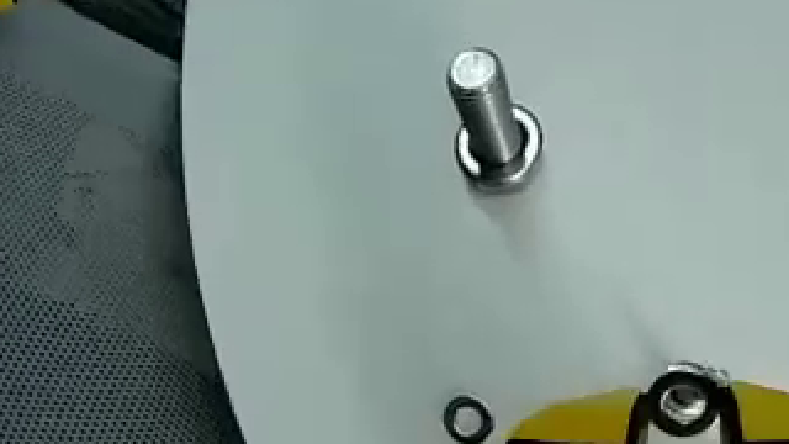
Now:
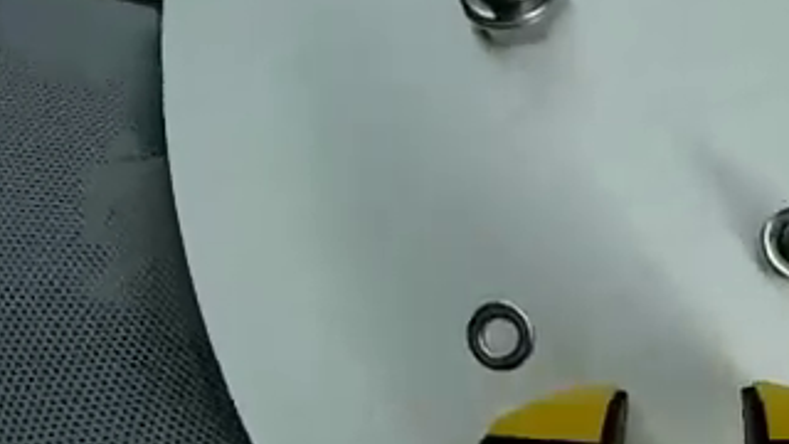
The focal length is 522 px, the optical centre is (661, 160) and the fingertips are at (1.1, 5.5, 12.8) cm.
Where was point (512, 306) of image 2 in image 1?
[478, 400]
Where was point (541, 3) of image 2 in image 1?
[521, 168]
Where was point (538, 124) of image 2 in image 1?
[512, 270]
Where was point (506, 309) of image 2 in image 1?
[473, 401]
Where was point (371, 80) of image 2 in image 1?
[373, 197]
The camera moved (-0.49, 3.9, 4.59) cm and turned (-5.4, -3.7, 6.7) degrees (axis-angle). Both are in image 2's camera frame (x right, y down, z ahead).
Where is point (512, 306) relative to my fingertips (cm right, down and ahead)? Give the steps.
In image 1: (478, 400)
Lens distortion: too large to triangulate
Depth: about 13.7 cm
Right of the camera: about -4.1 cm
Down from the camera: about 4.1 cm
From the fingertips = (right, down, depth) - fingertips = (-4.1, 4.1, 13.7) - (1.1, 5.5, 12.8) = (-5.2, -1.4, 0.9) cm
If I closed now, would that point be between the fingertips? no
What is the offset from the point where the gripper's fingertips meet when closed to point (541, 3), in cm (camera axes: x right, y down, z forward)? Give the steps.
In image 1: (521, 168)
Lens distortion: too large to triangulate
Depth: about 15.4 cm
Right of the camera: about -3.7 cm
Down from the camera: about -4.9 cm
From the fingertips = (right, down, depth) - fingertips = (-3.7, -4.9, 15.4) - (1.1, 5.5, 12.8) = (-4.8, -10.4, 2.6) cm
If I closed now, would that point be between the fingertips? no
